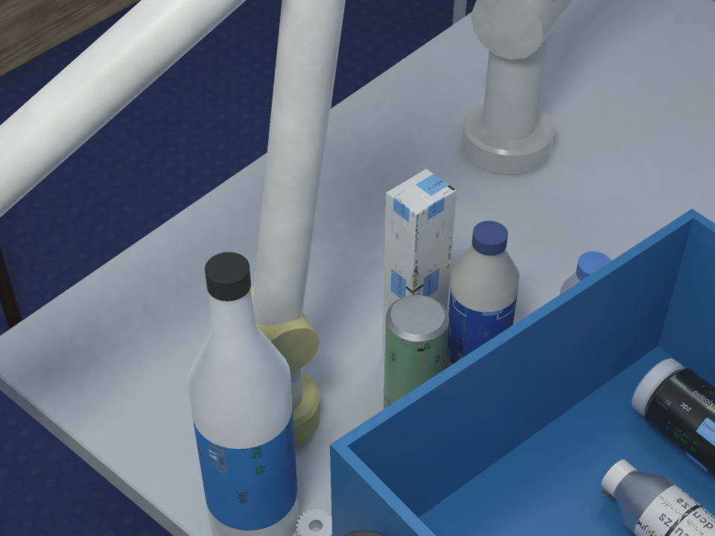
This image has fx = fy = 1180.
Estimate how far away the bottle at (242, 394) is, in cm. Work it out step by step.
True span ≈ 7.3 cm
Edges: (190, 398), (290, 391)
Apparent span = √((290 - 190)² + (398 - 391)²) = 100 px
Depth = focal length · true span / apparent span = 1180 · 7.3 / 100 = 86.1 cm
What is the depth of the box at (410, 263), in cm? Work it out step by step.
True span ≈ 5.8 cm
Edges: (384, 262), (450, 265)
Apparent span = √((450 - 384)² + (265 - 262)²) = 66 px
Depth = focal length · true span / apparent span = 1180 · 5.8 / 66 = 103.7 cm
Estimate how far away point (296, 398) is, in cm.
103.3
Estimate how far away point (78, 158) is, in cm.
261.3
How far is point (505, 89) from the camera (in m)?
1.259
